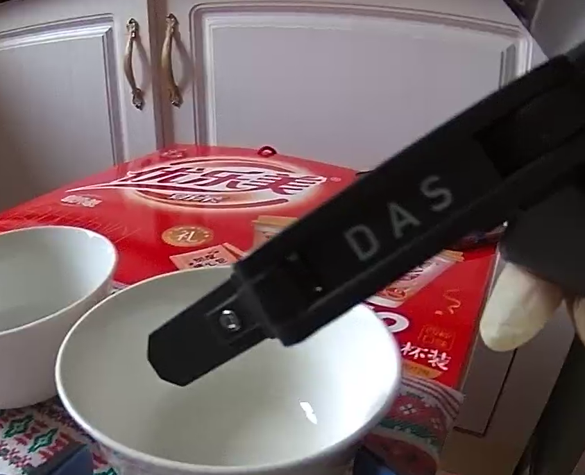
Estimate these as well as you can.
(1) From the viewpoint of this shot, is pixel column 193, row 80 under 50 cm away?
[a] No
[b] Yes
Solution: a
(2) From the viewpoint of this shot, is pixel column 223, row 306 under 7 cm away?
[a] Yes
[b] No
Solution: b
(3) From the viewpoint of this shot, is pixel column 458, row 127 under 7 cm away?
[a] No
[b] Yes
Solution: a
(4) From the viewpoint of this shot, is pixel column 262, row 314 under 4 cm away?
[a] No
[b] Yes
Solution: a
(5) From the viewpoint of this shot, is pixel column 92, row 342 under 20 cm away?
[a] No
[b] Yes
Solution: b
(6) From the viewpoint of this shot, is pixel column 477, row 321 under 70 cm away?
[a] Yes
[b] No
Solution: a
